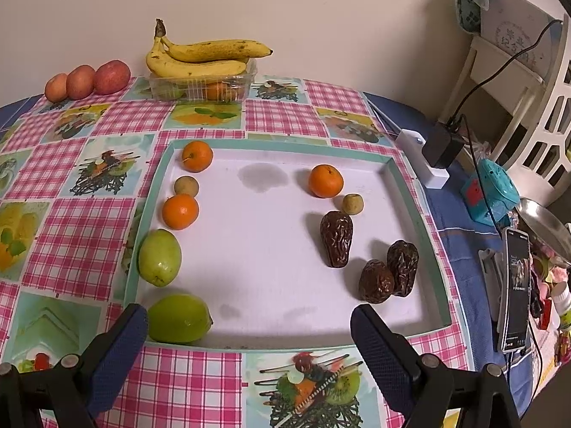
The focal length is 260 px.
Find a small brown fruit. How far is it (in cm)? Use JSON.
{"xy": [186, 186], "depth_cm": 25.9}
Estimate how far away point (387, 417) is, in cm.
15.7
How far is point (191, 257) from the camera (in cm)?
23.5
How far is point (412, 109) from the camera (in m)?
0.498
